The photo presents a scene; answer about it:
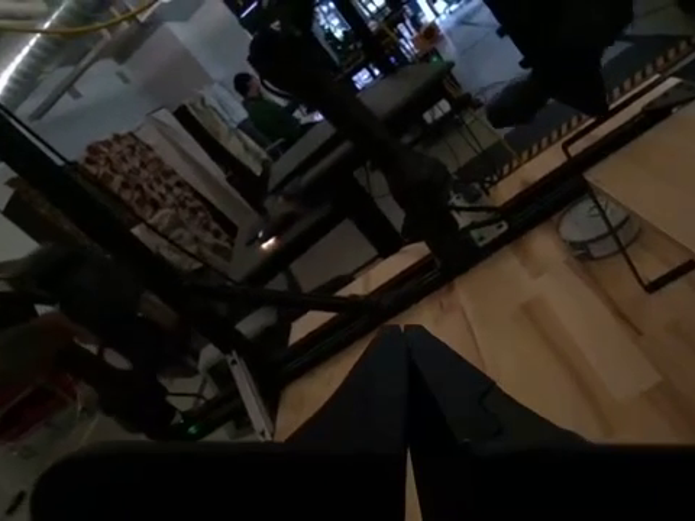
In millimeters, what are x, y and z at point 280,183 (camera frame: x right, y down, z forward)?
(-174, -201, 1226)

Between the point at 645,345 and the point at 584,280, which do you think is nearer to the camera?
the point at 645,345

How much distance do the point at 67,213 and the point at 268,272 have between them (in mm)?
579

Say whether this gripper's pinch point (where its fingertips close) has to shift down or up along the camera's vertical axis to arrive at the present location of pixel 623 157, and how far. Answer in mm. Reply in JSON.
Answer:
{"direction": "up", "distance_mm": 103}

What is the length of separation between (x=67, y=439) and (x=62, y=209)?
414.9cm

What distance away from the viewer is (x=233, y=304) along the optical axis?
2.304 feet

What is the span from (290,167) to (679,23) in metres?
2.545

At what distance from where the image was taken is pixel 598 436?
14.92 inches

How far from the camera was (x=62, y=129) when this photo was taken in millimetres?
4557

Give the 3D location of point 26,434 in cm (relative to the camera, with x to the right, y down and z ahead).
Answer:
(-265.0, 144.3, 388.4)

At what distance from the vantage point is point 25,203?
2.875m

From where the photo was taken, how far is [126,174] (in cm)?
345.9

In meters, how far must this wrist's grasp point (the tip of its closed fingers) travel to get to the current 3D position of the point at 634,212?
0.289

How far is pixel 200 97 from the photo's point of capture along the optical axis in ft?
15.661

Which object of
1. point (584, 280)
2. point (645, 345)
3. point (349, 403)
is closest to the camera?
point (349, 403)

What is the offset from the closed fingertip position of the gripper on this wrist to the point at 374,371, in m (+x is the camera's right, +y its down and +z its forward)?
(-0.008, -0.001, -0.031)

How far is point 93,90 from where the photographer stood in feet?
15.082

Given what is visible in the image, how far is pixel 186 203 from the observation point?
3698 millimetres

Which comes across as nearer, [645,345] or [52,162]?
[645,345]

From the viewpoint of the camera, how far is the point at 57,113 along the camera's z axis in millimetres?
4545

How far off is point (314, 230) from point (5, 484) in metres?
4.093

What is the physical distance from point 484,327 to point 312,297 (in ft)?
0.862

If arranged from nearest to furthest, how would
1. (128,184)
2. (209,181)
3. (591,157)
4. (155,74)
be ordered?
(591,157) → (128,184) → (209,181) → (155,74)

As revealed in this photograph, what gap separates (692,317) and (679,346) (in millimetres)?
32

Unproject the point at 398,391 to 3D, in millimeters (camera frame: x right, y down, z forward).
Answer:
(8, 20, 71)

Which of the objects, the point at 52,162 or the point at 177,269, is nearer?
the point at 52,162

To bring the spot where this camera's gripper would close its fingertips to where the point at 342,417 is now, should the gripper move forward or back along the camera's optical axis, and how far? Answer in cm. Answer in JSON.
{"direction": "back", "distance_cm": 4.6}
